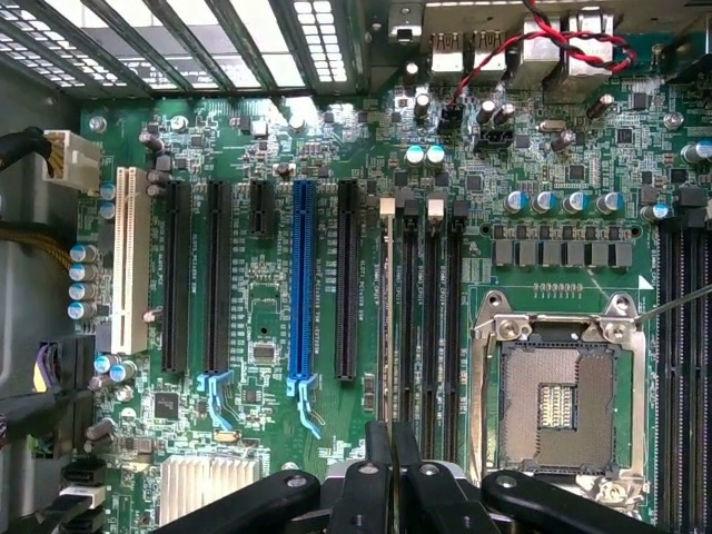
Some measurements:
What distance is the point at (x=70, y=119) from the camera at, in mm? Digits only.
214

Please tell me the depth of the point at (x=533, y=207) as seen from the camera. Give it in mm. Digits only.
199

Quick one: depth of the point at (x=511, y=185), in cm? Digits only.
20

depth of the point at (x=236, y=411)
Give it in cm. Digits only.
21

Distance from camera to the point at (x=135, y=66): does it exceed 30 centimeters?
no

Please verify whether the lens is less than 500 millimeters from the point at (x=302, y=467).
yes

